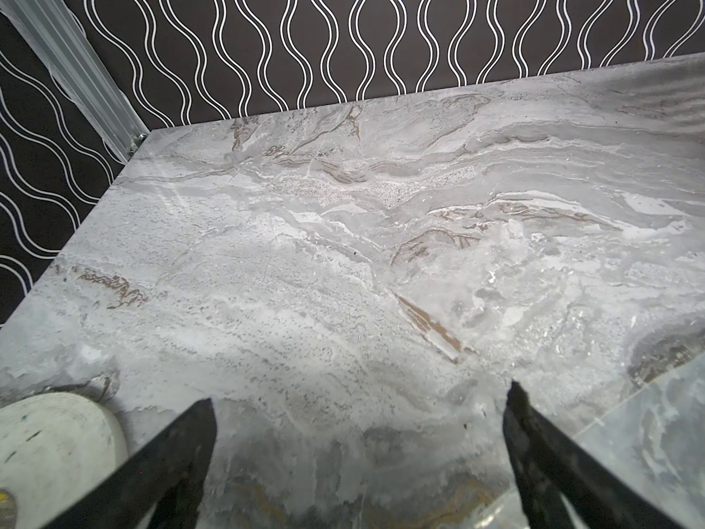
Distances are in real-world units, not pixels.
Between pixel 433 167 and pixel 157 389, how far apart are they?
251 mm

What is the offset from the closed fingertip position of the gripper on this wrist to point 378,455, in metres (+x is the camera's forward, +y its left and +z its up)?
(0.044, -0.010, -0.036)

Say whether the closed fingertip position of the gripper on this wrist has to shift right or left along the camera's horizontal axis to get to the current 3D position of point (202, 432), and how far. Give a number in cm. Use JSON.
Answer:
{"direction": "left", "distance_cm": 4.8}

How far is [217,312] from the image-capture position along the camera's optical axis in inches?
7.83

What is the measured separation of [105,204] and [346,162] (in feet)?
0.769

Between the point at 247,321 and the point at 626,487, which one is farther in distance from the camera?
the point at 247,321

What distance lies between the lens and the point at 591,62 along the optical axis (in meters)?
0.371

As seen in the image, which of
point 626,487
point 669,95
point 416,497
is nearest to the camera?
point 626,487

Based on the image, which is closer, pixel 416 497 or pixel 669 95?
pixel 416 497

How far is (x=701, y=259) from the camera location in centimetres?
17.5

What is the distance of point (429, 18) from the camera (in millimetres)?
336

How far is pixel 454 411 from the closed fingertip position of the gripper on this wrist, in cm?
7.2

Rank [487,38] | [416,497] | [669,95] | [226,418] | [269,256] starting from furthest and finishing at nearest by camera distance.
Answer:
[487,38] → [669,95] → [269,256] → [226,418] → [416,497]

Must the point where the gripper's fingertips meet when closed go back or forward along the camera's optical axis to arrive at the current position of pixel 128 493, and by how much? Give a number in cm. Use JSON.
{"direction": "back", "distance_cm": 2.9}

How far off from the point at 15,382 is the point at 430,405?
0.244 m

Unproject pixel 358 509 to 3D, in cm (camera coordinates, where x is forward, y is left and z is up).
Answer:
(13.1, -0.3, -9.6)

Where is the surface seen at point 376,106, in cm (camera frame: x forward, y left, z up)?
(34.3, -2.9, 17.6)

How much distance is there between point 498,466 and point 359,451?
0.061m

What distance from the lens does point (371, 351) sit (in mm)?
170

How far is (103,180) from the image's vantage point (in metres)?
0.385

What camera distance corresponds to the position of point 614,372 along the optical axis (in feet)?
0.481

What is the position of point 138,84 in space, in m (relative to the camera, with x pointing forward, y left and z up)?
(0.376, 0.275, 0.216)

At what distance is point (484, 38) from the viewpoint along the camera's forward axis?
13.82 inches

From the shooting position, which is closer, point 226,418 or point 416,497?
point 416,497

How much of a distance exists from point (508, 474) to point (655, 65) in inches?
18.06

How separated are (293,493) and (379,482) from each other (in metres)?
0.038

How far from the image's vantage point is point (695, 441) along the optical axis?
0.416ft
